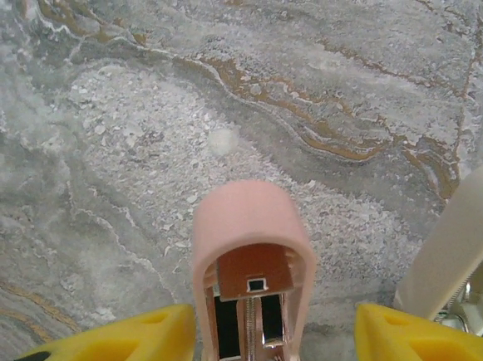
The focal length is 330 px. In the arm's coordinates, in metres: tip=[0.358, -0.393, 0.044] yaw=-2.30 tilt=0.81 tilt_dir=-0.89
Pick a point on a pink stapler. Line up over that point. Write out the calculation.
Pink stapler: pixel (249, 224)
Going straight down, the gripper lands at: (274, 322)
Error right in the image: about -0.012 m
Error up in the image: about 0.015 m
Image right, in the arm's axes = (cos(yaw), sin(yaw)) = (cos(-2.30), sin(-2.30)) = (-0.666, -0.746)
Image up, in the arm's axes = (-sin(yaw), cos(yaw)) = (0.746, -0.666)
Move = error right * image right + error up * image up = -0.012 * (-0.666, -0.746) + 0.015 * (0.746, -0.666) = (0.019, -0.001) m
Goal = tip + move = (0.358, -0.393) + (0.019, -0.001) = (0.377, -0.394) m
Length of the move = sqrt(0.019^2 + (-0.001)^2) = 0.019 m
Lined up before moving (within 0.02 m)? 0.019 < 0.02, so yes
